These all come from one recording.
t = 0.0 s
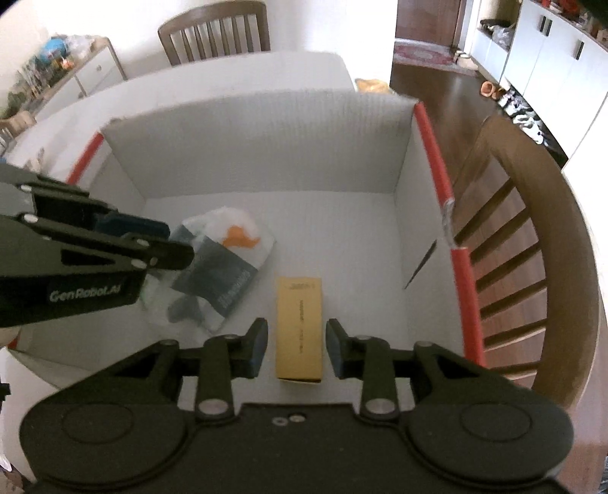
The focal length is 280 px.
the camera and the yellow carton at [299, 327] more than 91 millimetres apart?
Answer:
yes
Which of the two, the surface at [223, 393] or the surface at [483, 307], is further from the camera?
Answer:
surface at [483, 307]
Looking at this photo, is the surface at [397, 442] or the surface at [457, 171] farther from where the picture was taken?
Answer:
surface at [457, 171]
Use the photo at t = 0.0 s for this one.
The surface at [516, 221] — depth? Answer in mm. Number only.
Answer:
327
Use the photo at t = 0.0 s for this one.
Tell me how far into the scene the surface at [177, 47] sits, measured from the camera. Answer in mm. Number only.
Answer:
858
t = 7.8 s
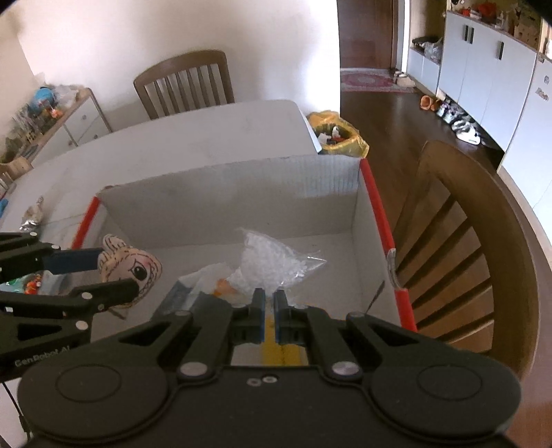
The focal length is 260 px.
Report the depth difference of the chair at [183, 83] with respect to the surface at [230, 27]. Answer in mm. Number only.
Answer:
157
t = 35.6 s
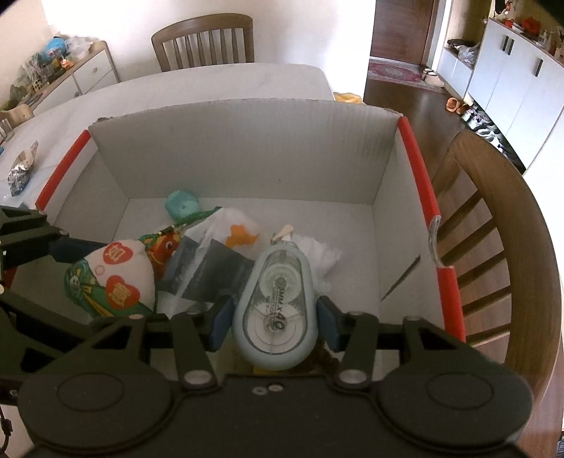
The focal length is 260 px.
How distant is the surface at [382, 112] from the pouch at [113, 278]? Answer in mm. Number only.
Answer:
212
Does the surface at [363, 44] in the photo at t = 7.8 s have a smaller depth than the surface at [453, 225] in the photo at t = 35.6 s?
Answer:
no
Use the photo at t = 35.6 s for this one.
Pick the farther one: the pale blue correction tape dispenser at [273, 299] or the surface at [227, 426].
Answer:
pale blue correction tape dispenser at [273, 299]
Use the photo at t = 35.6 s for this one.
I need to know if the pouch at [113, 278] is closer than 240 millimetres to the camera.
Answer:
yes
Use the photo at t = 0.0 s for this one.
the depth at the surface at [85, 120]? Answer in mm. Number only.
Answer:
433
